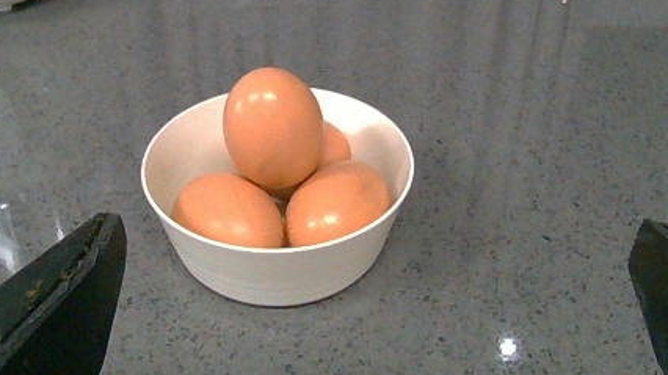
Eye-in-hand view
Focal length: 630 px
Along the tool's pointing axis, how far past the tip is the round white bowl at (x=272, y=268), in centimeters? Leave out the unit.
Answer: 10
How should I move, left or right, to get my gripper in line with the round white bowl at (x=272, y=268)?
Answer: left
